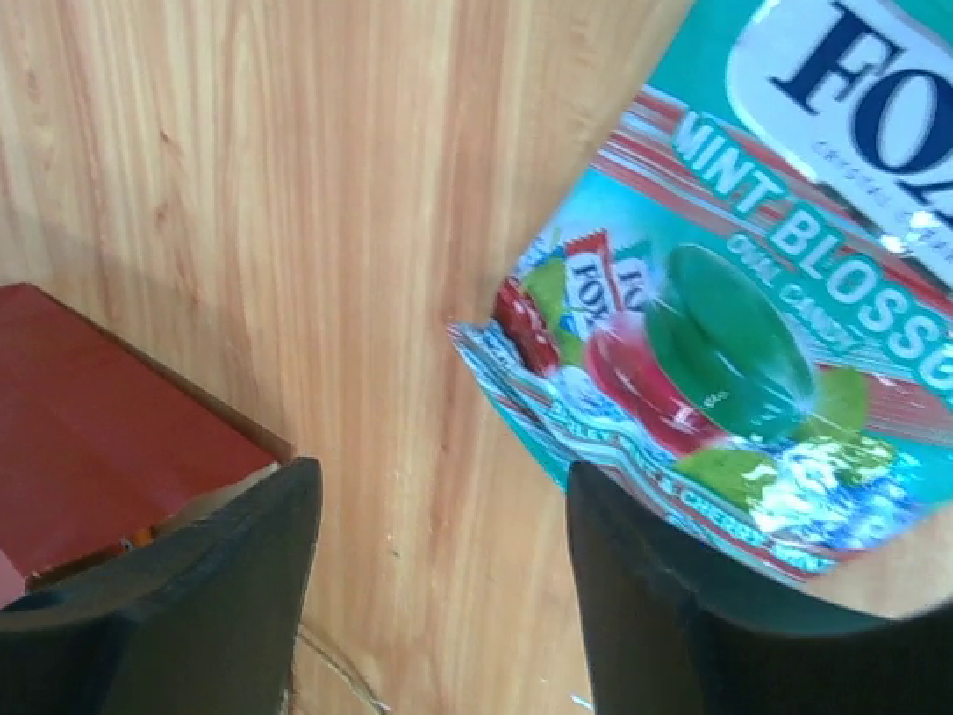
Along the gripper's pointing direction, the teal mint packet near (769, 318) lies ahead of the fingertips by 34 mm.
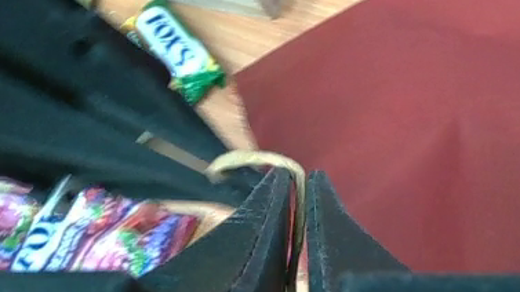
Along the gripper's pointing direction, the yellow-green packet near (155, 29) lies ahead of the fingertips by 321 mm.
